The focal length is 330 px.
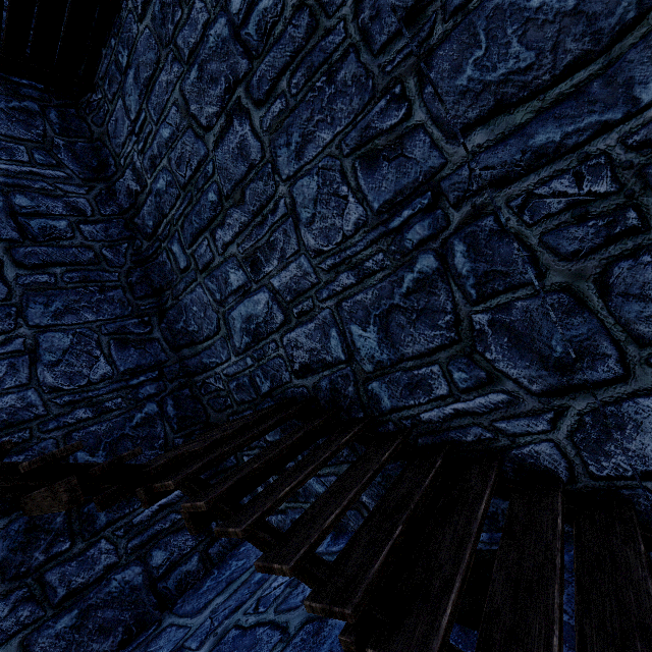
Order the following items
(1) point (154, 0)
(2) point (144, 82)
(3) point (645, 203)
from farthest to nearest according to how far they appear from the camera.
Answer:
(2) point (144, 82), (1) point (154, 0), (3) point (645, 203)

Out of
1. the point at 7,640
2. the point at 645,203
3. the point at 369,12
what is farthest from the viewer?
the point at 7,640

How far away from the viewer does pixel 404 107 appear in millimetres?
2584

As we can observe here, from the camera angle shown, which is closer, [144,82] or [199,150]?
[199,150]

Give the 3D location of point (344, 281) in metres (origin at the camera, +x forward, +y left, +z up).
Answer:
(3.22, -0.19, 0.44)

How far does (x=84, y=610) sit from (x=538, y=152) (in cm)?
590

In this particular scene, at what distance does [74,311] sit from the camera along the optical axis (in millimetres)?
4445

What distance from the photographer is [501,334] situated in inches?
98.0

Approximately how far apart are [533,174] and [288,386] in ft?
10.2

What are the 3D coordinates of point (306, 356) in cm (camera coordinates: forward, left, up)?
(372, 23, -34)

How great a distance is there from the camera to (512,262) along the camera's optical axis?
2355mm

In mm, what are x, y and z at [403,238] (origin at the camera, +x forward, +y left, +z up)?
(2791, -667, 746)

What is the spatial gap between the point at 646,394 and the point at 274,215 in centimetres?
344

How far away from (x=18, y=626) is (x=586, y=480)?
204 inches

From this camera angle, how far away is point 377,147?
109 inches

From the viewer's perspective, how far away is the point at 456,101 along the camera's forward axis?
2.37 meters

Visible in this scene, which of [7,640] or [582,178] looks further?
[7,640]

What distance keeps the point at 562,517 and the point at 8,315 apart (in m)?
5.82

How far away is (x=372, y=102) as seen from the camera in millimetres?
2727

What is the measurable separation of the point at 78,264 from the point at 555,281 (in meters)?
5.73

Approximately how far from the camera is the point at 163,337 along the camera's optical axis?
16.8ft

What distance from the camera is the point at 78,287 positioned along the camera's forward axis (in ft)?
15.1

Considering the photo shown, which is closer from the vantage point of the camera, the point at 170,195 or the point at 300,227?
the point at 300,227
